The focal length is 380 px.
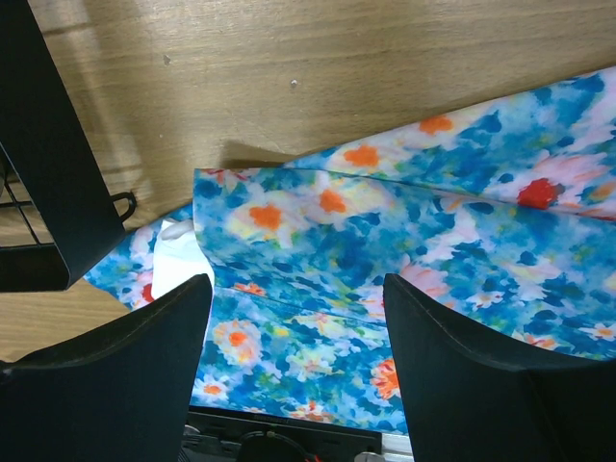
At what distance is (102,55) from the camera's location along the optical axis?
0.208m

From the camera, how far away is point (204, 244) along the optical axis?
217 mm

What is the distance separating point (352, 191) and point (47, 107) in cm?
16.6

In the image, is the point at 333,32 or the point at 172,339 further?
the point at 333,32

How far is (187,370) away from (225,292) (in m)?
0.142

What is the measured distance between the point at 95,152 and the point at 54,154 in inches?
1.73

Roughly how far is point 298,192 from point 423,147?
6.9 centimetres

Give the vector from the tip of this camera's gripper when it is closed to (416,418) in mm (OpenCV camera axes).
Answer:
(35, 31, -46)

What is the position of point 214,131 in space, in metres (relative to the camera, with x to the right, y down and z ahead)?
(-0.056, -0.059, 0.218)

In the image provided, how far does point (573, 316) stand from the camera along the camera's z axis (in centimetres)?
21.9

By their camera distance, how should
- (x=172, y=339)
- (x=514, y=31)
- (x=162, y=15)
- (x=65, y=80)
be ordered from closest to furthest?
(x=172, y=339), (x=514, y=31), (x=162, y=15), (x=65, y=80)

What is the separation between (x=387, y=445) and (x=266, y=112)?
304 mm

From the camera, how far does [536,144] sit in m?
0.177

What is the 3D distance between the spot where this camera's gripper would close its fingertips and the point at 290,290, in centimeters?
9.5

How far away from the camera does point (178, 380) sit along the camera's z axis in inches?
4.37

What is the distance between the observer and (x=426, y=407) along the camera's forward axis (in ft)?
0.306

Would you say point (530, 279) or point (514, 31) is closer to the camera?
point (514, 31)

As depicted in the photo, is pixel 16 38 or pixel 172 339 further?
pixel 16 38

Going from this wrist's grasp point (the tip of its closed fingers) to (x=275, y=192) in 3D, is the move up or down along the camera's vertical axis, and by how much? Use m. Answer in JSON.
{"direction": "up", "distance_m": 0.042}

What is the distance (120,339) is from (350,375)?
22.0 cm

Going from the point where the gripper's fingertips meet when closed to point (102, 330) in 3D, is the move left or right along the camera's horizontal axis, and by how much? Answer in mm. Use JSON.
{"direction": "left", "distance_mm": 45}

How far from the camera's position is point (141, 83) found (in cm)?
21.2

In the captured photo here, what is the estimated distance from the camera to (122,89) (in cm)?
21.6

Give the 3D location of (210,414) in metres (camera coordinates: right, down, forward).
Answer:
(-0.096, 0.174, 0.361)

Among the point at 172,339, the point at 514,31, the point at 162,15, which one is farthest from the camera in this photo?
the point at 162,15

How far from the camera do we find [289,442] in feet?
1.113

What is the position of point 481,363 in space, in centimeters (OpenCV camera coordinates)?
(2.9, 2.2, 6.4)
